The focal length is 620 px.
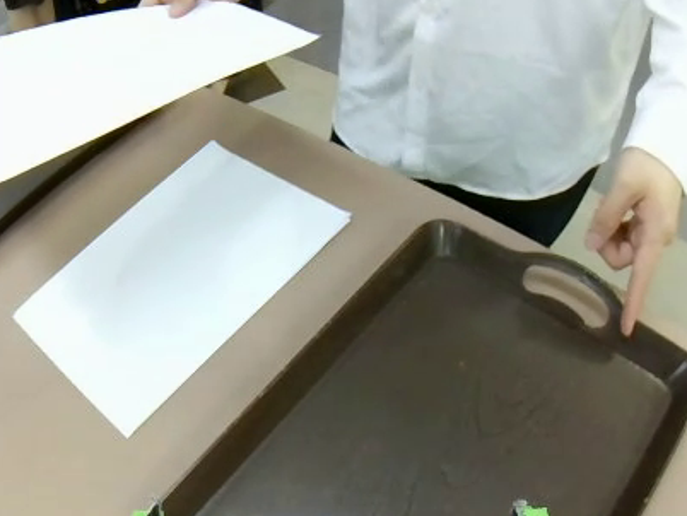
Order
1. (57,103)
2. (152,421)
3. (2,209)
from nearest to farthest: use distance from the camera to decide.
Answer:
(57,103), (152,421), (2,209)

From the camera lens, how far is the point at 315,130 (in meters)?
2.079

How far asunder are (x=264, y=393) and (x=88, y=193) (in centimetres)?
37.0

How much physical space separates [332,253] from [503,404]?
0.216m

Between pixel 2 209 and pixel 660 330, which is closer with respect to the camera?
pixel 660 330

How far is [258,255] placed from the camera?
1.947 ft

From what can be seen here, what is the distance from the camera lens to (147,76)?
1.578 feet

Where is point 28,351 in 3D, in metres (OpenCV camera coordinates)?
(-0.311, 0.085, 0.549)

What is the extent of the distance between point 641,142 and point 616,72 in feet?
0.616

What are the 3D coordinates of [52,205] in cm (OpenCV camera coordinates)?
(-34.5, -6.9, 67.9)

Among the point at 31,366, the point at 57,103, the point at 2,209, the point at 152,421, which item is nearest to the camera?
the point at 57,103

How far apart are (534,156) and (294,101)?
5.361ft

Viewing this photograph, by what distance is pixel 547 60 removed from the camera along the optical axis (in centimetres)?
58.1

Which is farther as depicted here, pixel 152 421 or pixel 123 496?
pixel 152 421

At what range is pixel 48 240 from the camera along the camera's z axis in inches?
25.34

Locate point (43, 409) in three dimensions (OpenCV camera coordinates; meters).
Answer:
(-0.275, 0.132, 0.506)

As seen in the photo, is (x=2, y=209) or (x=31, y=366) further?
(x=2, y=209)

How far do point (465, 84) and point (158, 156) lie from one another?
1.188 ft

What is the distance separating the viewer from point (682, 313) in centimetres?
154.9

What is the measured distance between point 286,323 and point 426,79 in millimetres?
310

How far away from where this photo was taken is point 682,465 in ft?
1.378

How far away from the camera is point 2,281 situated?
61.2 cm

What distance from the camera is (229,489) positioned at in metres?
0.441
